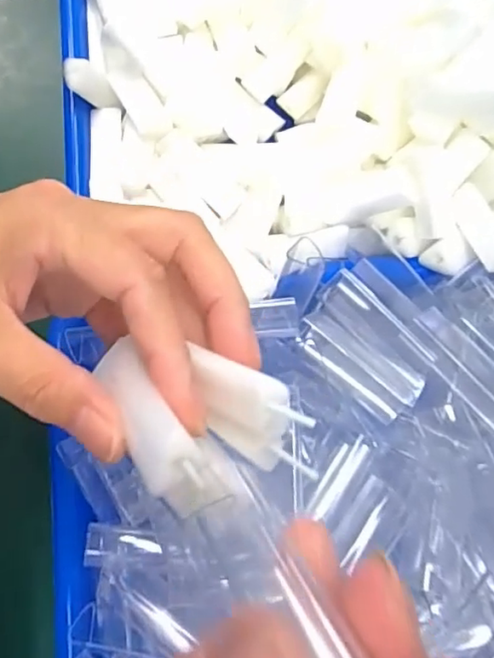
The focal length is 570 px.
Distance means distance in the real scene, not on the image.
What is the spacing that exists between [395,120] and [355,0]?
0.07m

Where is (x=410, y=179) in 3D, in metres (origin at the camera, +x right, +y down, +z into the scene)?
(0.078, -0.077, 0.284)

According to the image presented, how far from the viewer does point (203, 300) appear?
19.1 centimetres

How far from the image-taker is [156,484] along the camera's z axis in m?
0.16

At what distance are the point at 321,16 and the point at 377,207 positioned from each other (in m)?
0.11

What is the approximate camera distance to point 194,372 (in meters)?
0.18

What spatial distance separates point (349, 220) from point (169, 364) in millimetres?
164

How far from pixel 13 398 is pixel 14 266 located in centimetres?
4.1

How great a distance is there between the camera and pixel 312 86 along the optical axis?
31.4cm

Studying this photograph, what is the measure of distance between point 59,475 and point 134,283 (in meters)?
0.15

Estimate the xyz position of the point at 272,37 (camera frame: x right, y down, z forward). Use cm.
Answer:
(1.4, -16.6, 29.9)

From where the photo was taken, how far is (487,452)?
283 millimetres

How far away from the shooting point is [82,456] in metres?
0.27

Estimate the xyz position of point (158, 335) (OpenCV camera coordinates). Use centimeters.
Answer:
(-2.8, 0.0, 16.9)

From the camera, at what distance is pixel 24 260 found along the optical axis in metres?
0.17

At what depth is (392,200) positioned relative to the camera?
29.0cm

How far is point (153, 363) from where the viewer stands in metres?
0.17

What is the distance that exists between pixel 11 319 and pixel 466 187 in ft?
0.77
